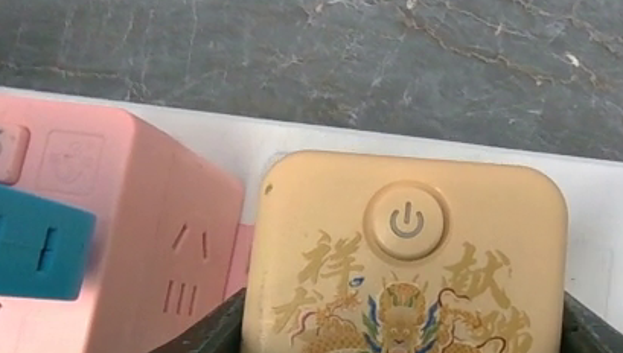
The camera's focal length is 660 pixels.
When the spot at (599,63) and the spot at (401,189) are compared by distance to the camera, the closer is the spot at (401,189).
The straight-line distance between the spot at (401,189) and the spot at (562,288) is 3.3 cm.
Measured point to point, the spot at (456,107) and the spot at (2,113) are 13.4 cm apart.
